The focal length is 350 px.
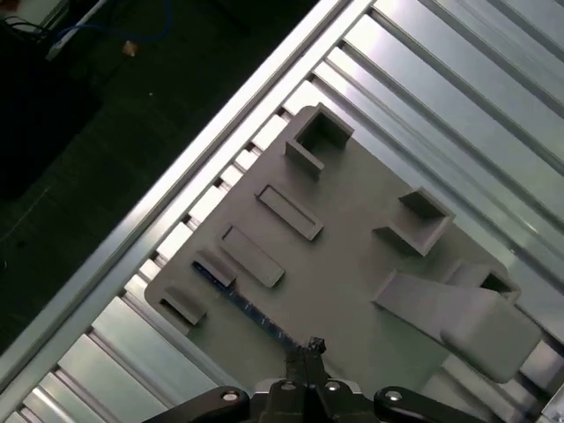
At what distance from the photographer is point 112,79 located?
3.672 ft

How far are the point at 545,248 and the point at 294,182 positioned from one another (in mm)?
216

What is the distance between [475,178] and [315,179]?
0.447 ft

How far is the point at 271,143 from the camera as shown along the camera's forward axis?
0.935ft

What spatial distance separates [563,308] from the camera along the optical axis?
0.932 feet

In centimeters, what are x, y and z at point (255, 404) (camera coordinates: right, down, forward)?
(-0.8, 6.0, 11.0)

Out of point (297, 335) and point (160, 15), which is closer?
point (297, 335)

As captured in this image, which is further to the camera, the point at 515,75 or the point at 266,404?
the point at 515,75

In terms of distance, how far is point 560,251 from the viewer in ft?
0.942

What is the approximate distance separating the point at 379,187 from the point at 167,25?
3.730 ft

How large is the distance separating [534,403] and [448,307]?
20.4cm

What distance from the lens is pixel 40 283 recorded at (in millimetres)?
1076

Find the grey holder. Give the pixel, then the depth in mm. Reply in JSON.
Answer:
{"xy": [352, 265], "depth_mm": 277}

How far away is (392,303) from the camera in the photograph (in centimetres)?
23.8

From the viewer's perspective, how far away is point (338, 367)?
0.273 m

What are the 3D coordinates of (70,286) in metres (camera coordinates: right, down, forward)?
(-0.170, 0.057, 0.280)

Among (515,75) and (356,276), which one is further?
(515,75)

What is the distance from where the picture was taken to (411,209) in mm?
277
